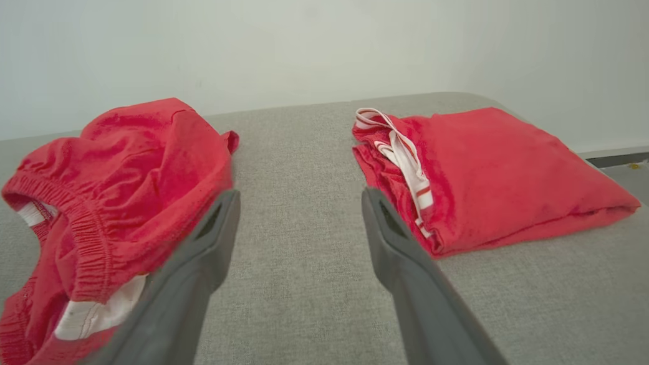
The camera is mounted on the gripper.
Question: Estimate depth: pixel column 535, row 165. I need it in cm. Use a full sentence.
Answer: Relative to the camera, pixel column 535, row 165 sits at a depth of 27.3 cm.

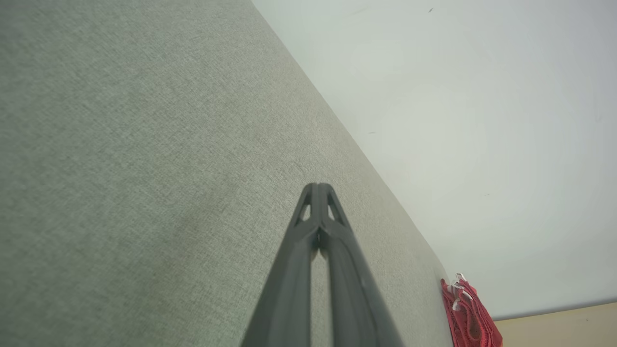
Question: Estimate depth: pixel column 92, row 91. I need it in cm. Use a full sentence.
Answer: Relative to the camera, pixel column 92, row 91 sits at a depth of 12.9 cm.

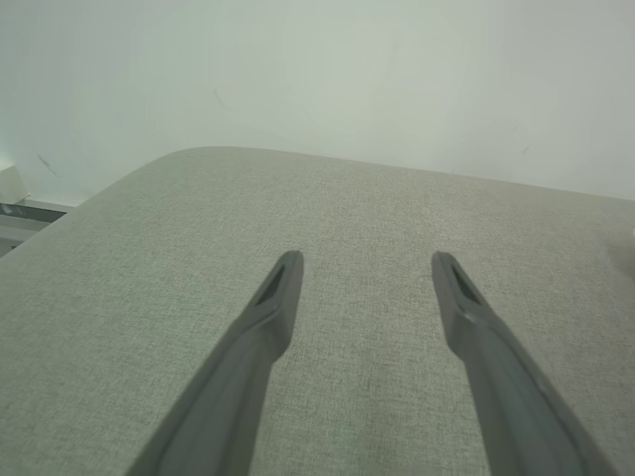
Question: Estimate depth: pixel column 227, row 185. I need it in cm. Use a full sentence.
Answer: Relative to the camera, pixel column 227, row 185 sits at a depth of 37.2 cm.

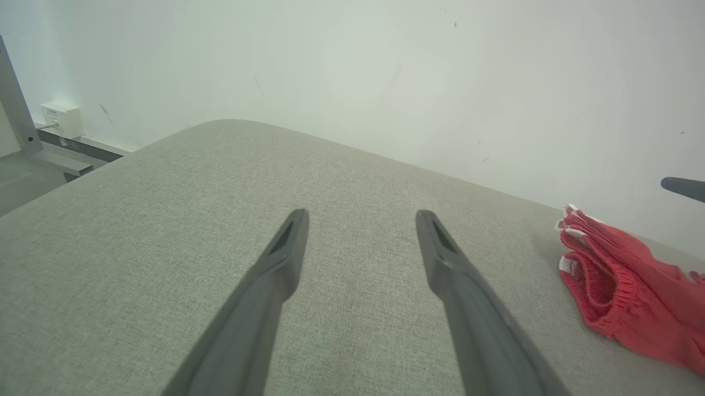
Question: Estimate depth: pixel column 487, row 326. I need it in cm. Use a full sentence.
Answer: Relative to the camera, pixel column 487, row 326 sits at a depth of 6.2 cm.

